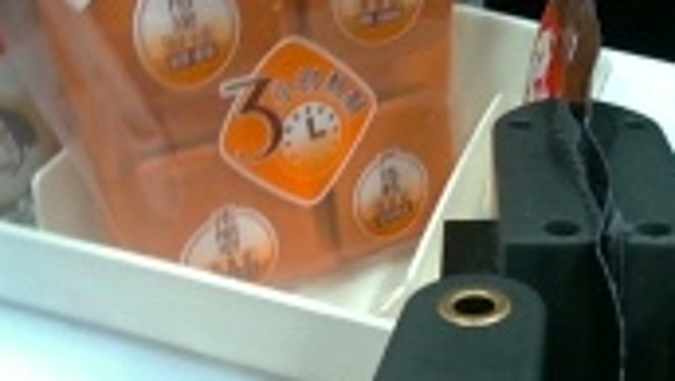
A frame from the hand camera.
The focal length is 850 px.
(1) Is the surface at 68,29 more distant from the camera than 62 cm?
[1] Yes
[2] No
Solution: 2
(2) Distance of the surface at 174,37 from the lens?
[1] 40.3 cm
[2] 12.7 cm
[3] 18.6 cm
[4] 27.4 cm
Solution: 4
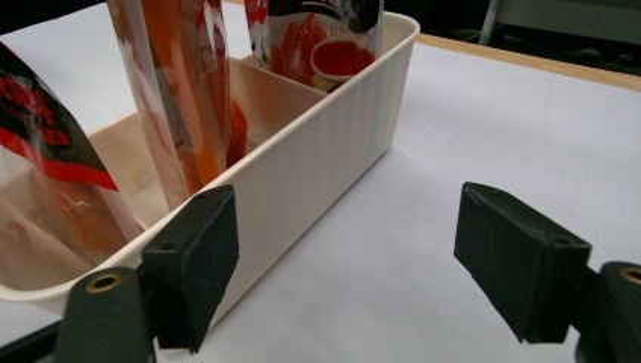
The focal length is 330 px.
(3) Is the bin wall @ 325,152 more distant from the camera than 9 cm?
[1] No
[2] Yes
Solution: 2
(4) Distance of the surface at 498,330 from the lens?
[1] 9.6 cm
[2] 16.3 cm
[3] 3.3 cm
[4] 5.6 cm
Solution: 2
